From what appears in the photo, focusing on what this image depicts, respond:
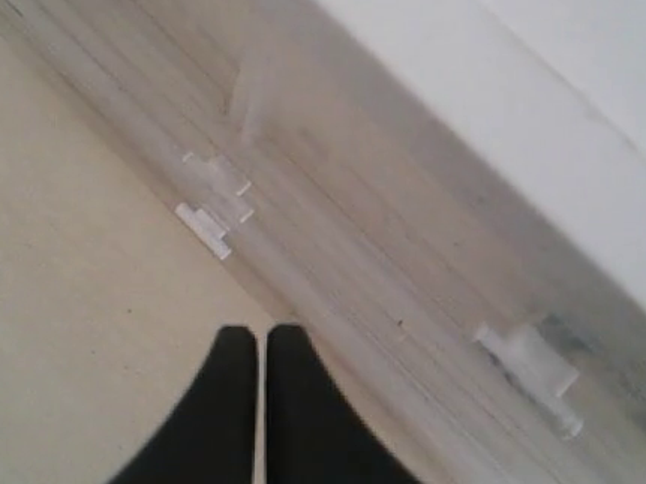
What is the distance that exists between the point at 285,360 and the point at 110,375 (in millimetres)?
236

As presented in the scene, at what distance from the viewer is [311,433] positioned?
0.086 meters

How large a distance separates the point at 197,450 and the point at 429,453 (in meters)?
0.268

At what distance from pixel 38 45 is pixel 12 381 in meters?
0.155

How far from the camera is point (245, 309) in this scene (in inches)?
13.14

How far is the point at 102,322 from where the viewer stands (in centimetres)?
32.3

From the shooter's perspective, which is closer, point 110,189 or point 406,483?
point 406,483

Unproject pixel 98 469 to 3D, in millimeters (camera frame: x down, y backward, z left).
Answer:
(94, -311, 93)

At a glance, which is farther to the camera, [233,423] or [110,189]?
[110,189]

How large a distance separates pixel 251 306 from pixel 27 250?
0.336 feet

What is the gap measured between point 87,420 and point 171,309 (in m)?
0.057

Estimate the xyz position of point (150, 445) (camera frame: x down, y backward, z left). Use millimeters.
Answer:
(22, -82, 19)

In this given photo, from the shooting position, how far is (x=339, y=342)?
0.334m

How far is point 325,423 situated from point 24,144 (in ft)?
0.945

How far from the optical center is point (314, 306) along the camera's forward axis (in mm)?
335

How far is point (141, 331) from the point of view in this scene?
325mm

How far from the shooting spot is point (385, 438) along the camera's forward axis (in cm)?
33.1

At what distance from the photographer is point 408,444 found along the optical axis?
332mm

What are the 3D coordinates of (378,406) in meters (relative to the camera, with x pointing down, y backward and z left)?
(0.071, -0.333, -0.024)

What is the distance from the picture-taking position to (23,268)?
32.2 cm
